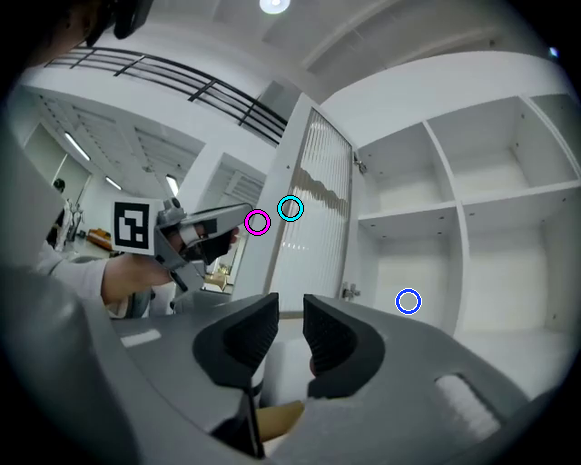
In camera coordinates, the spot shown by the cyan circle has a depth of 24.5 cm.
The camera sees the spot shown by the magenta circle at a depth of 19.6 cm.
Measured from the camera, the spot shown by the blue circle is 35.6 cm away.
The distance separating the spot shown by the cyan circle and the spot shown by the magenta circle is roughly 7.5 cm.
